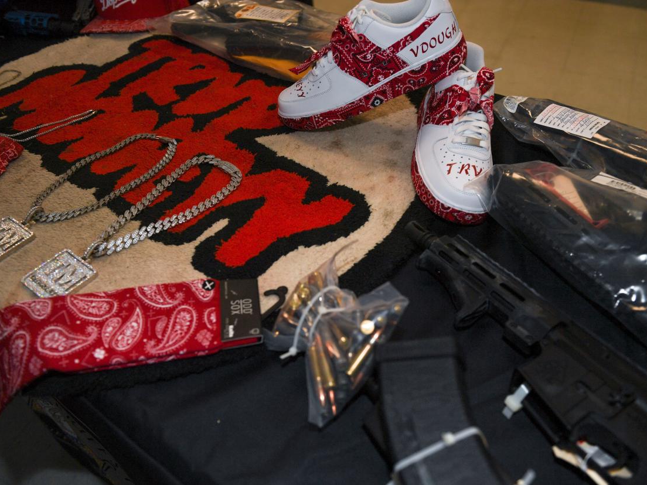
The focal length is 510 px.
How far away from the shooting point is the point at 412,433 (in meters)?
0.56

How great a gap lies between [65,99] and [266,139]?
542 millimetres

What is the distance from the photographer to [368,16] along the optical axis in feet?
3.10

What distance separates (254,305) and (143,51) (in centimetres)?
100

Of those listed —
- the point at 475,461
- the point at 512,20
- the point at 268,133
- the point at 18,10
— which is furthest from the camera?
the point at 512,20

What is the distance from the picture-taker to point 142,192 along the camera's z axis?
3.31 ft

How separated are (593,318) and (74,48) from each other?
1.46 meters

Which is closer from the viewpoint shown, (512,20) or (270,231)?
(270,231)

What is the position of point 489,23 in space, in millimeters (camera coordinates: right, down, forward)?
(687, -907, 2073)

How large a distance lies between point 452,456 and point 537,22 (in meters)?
2.06

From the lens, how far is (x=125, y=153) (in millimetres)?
1096

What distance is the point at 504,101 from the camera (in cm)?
108

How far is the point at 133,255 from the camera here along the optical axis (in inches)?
35.1

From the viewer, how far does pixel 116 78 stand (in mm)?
1322

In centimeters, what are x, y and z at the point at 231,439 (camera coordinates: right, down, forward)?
(-12, 25, 66)

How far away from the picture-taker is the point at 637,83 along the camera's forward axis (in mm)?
1743

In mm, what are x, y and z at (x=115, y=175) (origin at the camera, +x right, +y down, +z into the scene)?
(-427, -138, 1049)

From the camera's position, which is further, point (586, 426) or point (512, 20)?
point (512, 20)

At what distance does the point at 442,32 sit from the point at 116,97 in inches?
31.5

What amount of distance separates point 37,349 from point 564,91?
5.62ft

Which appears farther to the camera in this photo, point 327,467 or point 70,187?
point 70,187

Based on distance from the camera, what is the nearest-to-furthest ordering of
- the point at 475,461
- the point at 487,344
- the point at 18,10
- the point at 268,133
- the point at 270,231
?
the point at 475,461 < the point at 487,344 < the point at 270,231 < the point at 268,133 < the point at 18,10

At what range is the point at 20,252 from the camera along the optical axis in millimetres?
914
